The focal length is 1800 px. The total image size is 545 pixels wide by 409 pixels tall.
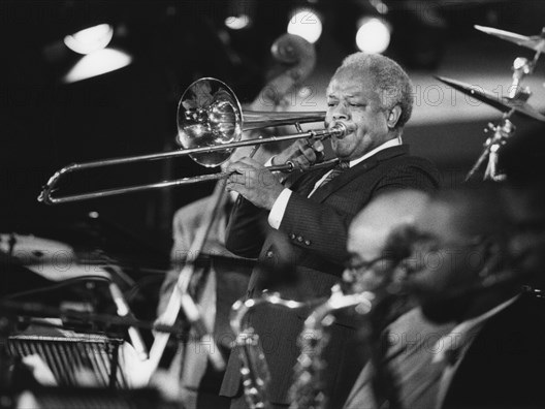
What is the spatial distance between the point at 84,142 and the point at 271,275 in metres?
6.44

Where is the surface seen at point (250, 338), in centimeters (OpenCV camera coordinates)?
(-6, 38, 513)

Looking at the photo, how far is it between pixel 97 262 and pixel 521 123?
9.81 feet

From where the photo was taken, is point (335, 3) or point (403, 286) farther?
point (335, 3)

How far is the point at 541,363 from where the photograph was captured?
646 cm

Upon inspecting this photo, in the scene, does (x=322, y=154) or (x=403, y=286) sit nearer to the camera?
(x=403, y=286)

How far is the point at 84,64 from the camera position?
10839 mm

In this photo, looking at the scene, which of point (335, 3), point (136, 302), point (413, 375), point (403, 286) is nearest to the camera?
point (403, 286)

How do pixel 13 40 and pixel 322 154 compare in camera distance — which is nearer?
pixel 322 154

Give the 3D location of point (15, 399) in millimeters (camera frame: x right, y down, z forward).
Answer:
(-751, 570, 5260)

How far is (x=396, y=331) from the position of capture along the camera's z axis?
5898 millimetres

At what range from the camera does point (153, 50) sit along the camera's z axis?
11.1 m

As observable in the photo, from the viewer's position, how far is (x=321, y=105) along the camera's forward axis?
10773mm

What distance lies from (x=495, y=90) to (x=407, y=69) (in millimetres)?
841

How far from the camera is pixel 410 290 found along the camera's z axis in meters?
3.94

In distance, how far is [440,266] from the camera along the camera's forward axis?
414 cm

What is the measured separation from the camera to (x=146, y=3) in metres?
10.5

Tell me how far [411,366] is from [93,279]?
1.44 meters

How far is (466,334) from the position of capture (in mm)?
6026

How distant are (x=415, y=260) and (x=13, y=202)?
6556mm

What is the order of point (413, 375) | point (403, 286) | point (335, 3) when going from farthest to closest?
point (335, 3) → point (413, 375) → point (403, 286)

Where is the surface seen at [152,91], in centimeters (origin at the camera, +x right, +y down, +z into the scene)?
(-75, -70, 1119)

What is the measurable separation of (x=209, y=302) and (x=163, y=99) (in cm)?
285
